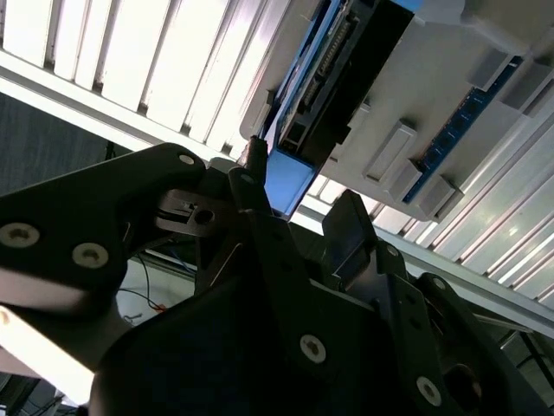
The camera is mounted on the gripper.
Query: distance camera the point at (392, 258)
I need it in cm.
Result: 11.7 cm
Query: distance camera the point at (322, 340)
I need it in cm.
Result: 6.7 cm
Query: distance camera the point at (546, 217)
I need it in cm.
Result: 33.4 cm
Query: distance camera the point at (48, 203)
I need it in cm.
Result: 7.0 cm
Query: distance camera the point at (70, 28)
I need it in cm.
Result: 25.6 cm
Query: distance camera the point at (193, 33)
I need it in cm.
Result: 25.8 cm
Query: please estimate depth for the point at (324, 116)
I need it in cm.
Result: 13.8 cm
